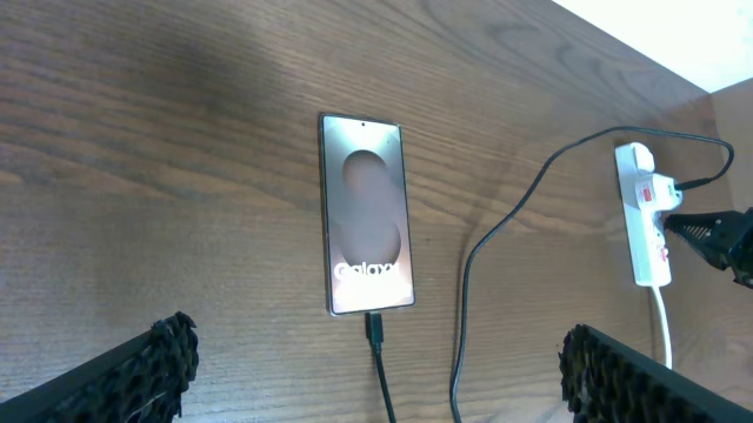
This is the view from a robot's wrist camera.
Input: The phone is how far from the camera?
Options: 160 mm | 325 mm
Output: 325 mm
Input: How long is the phone, as best you can tell?
Options: 349 mm | 76 mm | 748 mm | 163 mm
Output: 163 mm
